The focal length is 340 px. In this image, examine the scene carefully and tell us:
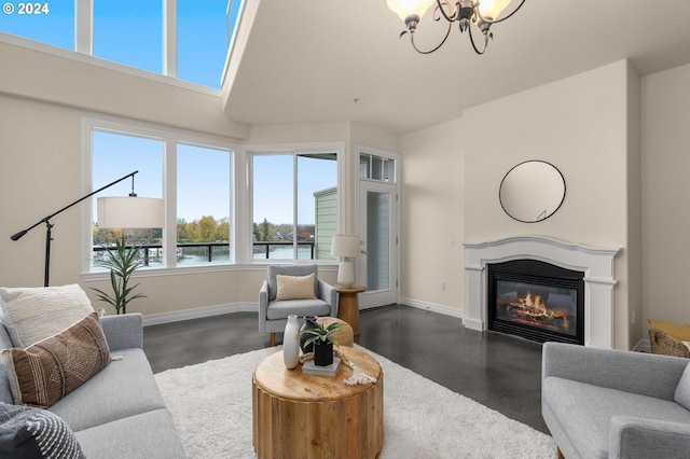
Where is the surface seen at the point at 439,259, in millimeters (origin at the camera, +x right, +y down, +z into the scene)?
(1420, 446, 5051)

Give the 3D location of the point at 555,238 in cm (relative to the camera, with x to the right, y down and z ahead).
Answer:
(224, 10, 356)

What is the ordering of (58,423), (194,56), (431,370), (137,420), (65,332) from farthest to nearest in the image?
1. (194,56)
2. (431,370)
3. (65,332)
4. (137,420)
5. (58,423)

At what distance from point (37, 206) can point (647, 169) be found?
6.48 meters

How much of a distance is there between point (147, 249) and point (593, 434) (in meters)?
4.78

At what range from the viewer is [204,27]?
4805mm

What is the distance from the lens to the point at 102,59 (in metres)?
3.93

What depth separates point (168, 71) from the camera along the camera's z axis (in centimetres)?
448

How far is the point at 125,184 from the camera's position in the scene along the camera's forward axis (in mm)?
4215

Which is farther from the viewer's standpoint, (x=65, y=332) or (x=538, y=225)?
(x=538, y=225)

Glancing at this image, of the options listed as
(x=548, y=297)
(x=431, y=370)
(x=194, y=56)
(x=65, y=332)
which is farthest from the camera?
(x=194, y=56)

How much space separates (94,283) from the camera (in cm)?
400

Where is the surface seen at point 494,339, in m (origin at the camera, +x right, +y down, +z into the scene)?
(1.69, 1.25, 3.80)

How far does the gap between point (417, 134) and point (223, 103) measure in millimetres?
2948

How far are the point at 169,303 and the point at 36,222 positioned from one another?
5.57ft

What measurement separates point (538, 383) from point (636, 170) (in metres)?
2.36

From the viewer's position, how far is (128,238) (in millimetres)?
4320

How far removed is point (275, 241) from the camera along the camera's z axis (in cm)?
521

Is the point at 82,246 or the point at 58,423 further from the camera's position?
the point at 82,246

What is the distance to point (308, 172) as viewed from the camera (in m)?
5.20

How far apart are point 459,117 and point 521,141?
1.13 m

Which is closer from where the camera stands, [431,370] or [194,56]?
[431,370]

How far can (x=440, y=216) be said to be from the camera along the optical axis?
5043 millimetres
